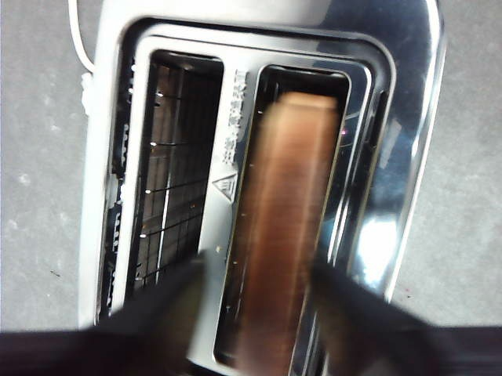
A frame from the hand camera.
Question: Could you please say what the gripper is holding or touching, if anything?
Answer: Its dark, blurry fingers seem to be around the lower end of the long brown piece, though the blur makes it hard to be sure they are touching it.

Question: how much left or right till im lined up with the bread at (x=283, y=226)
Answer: It's 9mm to the right.

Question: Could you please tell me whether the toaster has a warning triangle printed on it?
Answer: Yes, it does.

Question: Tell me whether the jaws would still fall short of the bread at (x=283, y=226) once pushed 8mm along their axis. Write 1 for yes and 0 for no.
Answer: 1

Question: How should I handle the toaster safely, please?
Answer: Please avoid touching its metal top while it may be hot, and unplug it before cleaning or moving it.

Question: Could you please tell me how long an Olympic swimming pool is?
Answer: 50 metres

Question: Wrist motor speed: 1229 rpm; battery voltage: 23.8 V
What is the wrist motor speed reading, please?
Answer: 1229 rpm

